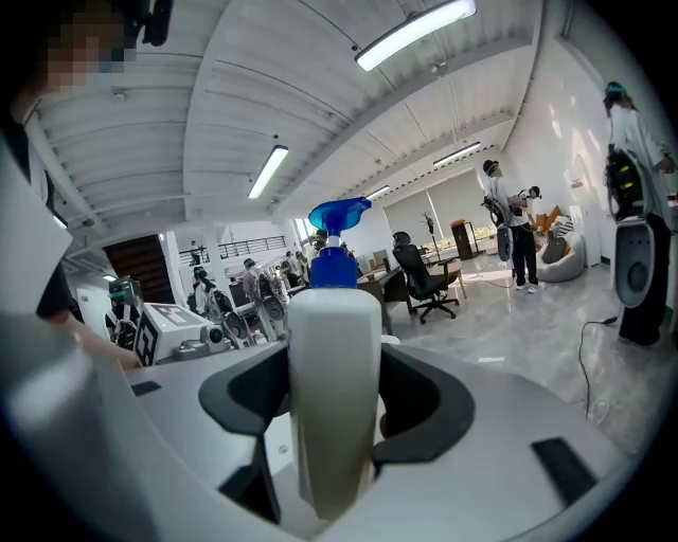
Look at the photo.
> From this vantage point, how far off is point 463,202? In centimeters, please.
403.9 centimeters
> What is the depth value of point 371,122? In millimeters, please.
1676 millimeters
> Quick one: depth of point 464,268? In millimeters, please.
3333 millimeters
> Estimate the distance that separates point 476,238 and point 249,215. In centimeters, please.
644.0 centimeters
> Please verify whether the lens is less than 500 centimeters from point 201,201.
Yes
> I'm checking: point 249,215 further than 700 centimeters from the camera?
No
